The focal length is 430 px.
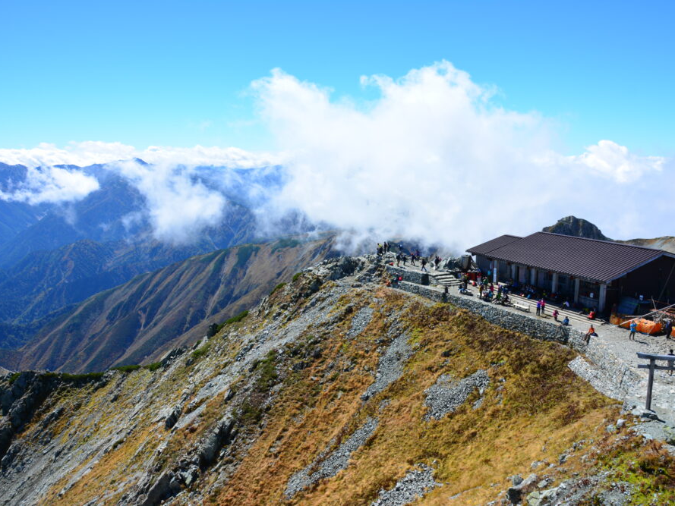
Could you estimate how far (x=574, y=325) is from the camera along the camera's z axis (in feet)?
122

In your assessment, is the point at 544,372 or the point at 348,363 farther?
the point at 348,363

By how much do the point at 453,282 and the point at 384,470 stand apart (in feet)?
99.5

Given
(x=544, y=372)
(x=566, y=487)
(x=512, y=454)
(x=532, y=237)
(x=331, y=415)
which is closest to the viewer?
(x=566, y=487)

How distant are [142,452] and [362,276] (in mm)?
35011

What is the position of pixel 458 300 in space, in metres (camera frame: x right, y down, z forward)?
(12.79, 5.11, 44.79)

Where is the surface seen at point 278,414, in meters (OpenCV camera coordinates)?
(-5.67, 15.59, 41.04)

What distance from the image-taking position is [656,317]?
35882mm

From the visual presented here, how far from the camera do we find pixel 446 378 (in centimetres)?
3541

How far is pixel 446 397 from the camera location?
33172 millimetres

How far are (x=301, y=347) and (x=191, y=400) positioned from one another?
16.8 meters

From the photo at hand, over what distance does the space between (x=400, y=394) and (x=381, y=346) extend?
8.50 metres

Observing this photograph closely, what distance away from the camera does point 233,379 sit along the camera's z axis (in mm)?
51514

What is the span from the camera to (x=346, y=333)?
1927 inches

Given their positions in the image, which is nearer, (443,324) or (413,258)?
(443,324)

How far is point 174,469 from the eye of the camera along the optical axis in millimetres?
40279

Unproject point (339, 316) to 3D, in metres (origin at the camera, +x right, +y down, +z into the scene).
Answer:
(0.31, 7.90, 52.37)

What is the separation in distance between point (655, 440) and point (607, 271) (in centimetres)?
2788

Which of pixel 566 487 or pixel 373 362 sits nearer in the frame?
pixel 566 487

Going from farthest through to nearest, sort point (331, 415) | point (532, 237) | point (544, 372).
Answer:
point (532, 237)
point (331, 415)
point (544, 372)

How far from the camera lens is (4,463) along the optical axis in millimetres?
76419

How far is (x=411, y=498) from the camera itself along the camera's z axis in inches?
1002

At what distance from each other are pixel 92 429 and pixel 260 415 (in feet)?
157
